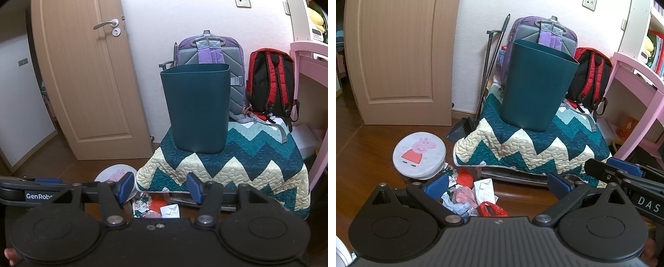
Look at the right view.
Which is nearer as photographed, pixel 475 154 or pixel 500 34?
pixel 475 154

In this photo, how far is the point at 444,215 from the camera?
62 millimetres

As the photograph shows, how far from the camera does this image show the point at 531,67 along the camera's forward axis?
0.398m

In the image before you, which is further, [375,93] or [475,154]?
[375,93]

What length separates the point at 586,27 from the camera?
0.597 meters

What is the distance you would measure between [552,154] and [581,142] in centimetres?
14.9

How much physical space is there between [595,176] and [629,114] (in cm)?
120.9

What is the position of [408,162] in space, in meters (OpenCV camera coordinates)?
(-0.411, 0.113, 0.607)

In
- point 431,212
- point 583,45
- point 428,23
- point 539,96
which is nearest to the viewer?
point 431,212

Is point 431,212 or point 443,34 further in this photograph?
point 443,34

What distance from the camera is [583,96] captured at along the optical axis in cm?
74.5

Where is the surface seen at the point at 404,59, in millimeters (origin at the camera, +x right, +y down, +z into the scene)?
(-533, -442, 665)

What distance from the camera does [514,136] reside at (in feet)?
1.737

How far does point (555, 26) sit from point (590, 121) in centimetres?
50.4

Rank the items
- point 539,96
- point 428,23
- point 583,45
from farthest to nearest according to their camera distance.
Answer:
point 583,45, point 428,23, point 539,96

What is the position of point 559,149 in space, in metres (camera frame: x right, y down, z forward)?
(0.222, 0.042, 0.538)

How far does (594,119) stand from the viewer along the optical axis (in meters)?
0.777

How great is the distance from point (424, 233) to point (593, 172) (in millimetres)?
167

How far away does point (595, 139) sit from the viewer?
60.2 centimetres

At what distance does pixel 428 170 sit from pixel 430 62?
57.8cm

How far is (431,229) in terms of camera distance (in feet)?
0.163

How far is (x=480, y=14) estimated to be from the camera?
0.635 metres

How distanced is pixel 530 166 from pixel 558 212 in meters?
0.556
